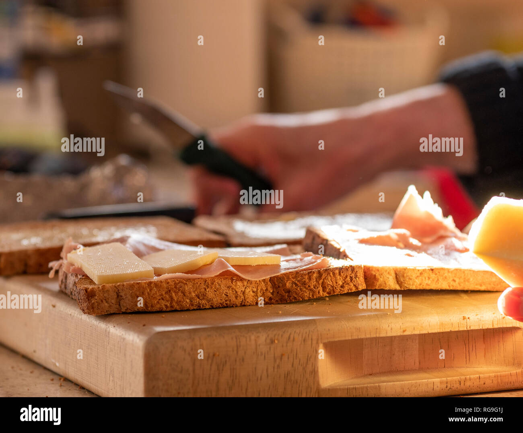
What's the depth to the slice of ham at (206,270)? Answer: 16.3 inches.
